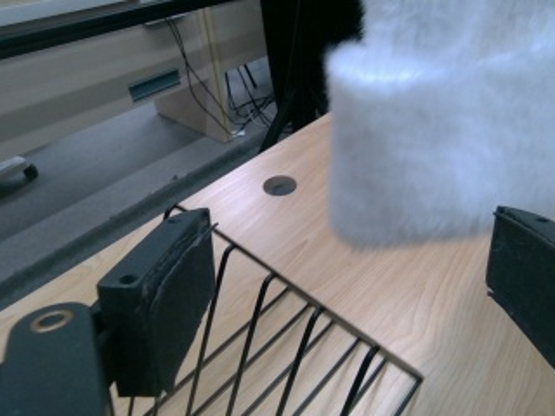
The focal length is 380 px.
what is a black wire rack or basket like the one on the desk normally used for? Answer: it's normally used for holding or organising things.
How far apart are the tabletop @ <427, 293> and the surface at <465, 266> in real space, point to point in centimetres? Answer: 6.4 centimetres
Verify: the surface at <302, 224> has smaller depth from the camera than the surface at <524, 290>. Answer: nope
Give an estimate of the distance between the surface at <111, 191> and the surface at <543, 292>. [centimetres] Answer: 168.2 centimetres
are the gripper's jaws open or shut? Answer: the jaws are open, with a wide gap between them.
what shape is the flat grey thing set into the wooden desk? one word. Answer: round
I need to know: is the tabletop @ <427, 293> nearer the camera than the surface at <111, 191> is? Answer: yep
